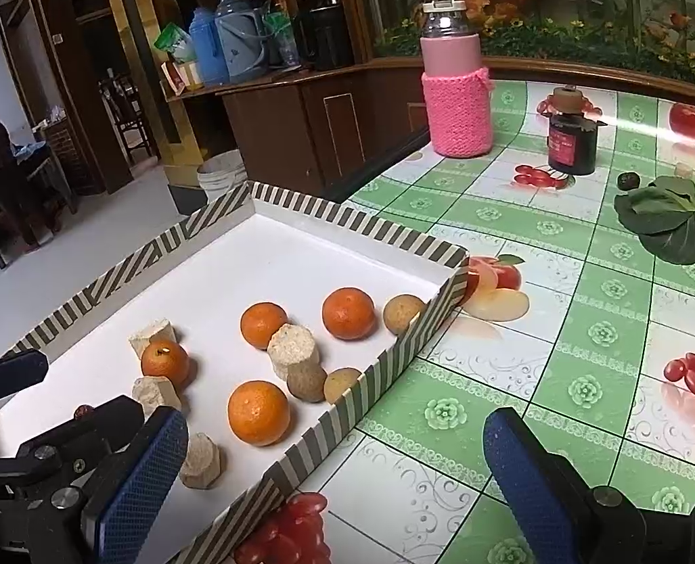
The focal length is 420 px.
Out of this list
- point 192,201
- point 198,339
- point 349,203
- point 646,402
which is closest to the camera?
point 646,402

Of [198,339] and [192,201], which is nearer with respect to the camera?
[198,339]

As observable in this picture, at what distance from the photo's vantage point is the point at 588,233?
0.313m

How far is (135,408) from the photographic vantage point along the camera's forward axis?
0.137m

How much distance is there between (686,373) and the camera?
188mm

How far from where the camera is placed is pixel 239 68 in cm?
142.8

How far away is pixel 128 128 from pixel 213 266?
4.465m

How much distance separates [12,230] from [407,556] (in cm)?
410.8

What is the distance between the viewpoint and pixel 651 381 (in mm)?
193

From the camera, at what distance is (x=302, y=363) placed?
0.747ft

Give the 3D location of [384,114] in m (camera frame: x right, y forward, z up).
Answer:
(0.136, 1.433, 0.612)

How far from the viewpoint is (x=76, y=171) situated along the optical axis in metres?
3.221

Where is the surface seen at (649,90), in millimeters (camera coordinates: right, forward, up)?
(827, 826, 531)

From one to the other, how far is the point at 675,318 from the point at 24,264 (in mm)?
3554

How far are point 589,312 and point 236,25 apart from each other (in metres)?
1.547

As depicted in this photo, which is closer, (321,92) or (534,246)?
(534,246)

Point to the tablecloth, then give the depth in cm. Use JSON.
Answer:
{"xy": [626, 372], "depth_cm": 20.3}

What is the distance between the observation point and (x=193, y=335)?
282 mm
